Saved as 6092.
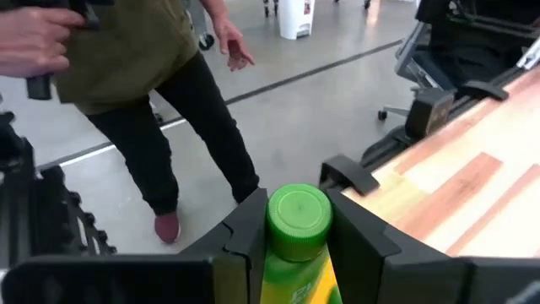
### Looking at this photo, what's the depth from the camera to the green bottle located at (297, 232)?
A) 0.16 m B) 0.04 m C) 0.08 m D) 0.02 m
C) 0.08 m

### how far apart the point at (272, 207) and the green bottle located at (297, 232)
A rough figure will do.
0.01 m

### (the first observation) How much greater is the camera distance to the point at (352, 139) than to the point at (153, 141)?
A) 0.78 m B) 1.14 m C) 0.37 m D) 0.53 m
A) 0.78 m

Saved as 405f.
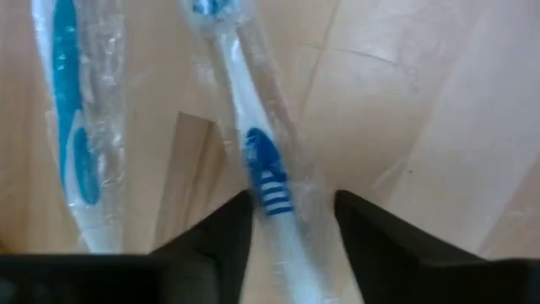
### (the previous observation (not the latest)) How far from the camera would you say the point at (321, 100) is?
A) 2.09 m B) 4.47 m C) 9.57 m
A) 2.09 m

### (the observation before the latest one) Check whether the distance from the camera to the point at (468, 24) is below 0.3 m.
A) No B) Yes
A) No

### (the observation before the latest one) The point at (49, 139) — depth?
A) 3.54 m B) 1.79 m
B) 1.79 m

